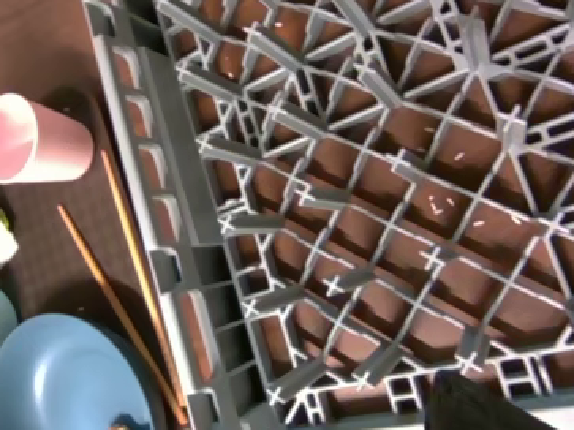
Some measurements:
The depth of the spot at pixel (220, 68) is 0.415 m.
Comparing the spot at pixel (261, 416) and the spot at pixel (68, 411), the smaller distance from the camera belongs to the spot at pixel (261, 416).
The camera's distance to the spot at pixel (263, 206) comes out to 0.402 m.
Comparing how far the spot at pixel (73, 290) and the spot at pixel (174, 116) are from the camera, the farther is the spot at pixel (73, 290).
